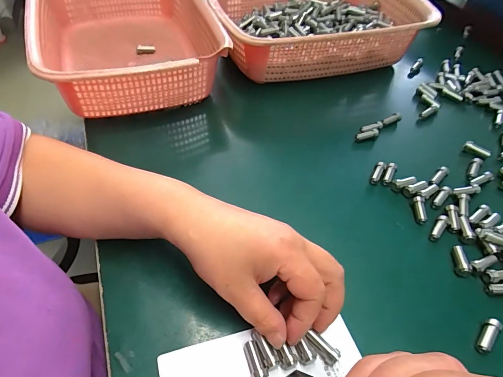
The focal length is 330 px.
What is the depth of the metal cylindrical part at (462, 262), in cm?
28.4
